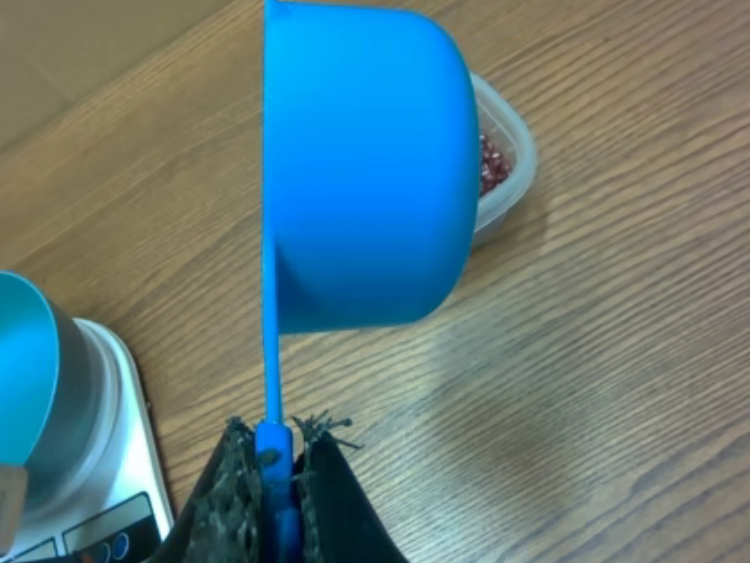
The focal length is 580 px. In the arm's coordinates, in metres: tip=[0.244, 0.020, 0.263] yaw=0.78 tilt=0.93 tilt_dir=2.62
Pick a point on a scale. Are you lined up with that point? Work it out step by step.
Scale: pixel (108, 515)
Going straight down, the gripper lands at: (458, 512)
Offset right in the picture ≈ -0.221 m
Offset up in the picture ≈ -0.003 m
Picture right, in the arm's axes = (cos(yaw), sin(yaw)) = (cos(0.78), sin(0.78)) = (0.711, 0.703)
Picture up, in the arm's axes = (-sin(yaw), cos(yaw)) = (-0.703, 0.711)
Move = offset right × picture right + offset up × picture up = -0.221 × (0.711, 0.703) + (-0.003) × (-0.703, 0.711) = (-0.155, -0.157) m
Target = tip + move = (0.244, 0.020) + (-0.155, -0.157) = (0.089, -0.137) m
Length of the move = √((-0.155)² + (-0.157)²) = 0.221 m
Lined up (within 0.02 m)? 0.221 ≥ 0.02, so no
